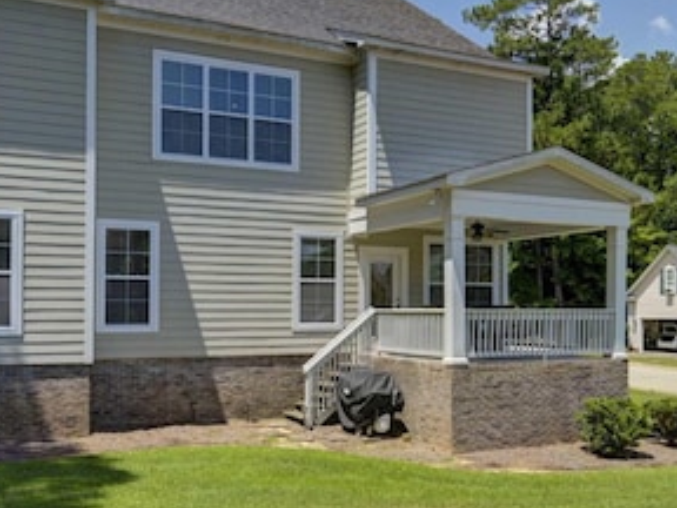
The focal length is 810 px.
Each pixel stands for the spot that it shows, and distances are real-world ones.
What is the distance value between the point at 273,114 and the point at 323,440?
5.82 metres

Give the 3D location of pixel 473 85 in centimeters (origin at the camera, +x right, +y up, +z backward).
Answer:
(264, 329, -1570)

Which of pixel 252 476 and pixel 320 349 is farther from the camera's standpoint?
pixel 320 349

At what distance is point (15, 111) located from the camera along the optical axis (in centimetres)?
1192

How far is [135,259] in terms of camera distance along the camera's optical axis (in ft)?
43.6

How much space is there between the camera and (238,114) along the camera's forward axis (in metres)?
14.1

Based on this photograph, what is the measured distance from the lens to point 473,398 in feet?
38.8

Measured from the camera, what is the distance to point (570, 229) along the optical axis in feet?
44.8

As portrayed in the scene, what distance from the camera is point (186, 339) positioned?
44.5 feet

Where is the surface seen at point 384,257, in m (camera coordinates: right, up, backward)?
(0.87, -0.06, -15.38)

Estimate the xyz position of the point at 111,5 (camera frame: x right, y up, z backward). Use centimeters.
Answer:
(-358, 392, -1270)

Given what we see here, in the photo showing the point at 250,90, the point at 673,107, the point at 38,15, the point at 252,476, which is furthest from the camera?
the point at 673,107

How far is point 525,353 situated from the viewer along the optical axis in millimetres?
12599

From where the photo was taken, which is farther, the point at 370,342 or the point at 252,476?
the point at 370,342

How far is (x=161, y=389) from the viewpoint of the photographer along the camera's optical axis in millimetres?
13296

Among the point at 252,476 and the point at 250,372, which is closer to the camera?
the point at 252,476

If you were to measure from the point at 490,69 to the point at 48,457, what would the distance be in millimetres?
10560

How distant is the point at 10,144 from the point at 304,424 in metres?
6.33

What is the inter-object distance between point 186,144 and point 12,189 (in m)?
3.01

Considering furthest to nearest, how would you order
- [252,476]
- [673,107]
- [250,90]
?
[673,107] > [250,90] > [252,476]

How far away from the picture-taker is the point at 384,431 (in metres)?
12.5

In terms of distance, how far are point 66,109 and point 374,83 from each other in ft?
17.7

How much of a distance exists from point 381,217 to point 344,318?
84.2 inches
